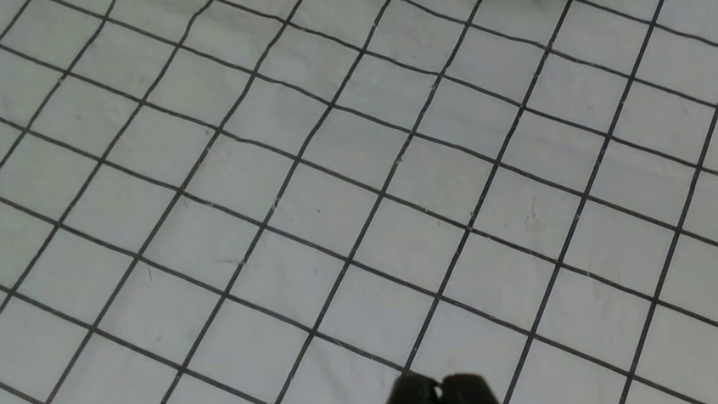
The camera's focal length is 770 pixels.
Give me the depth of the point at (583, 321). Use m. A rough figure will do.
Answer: 0.36 m
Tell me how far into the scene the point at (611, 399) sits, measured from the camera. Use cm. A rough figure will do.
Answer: 34 cm
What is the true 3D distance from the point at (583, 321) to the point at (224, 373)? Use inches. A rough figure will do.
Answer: 7 in
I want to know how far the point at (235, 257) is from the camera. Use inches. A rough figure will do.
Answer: 15 in
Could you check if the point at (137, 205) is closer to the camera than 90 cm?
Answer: yes
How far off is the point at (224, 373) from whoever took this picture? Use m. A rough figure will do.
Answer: 0.36 m
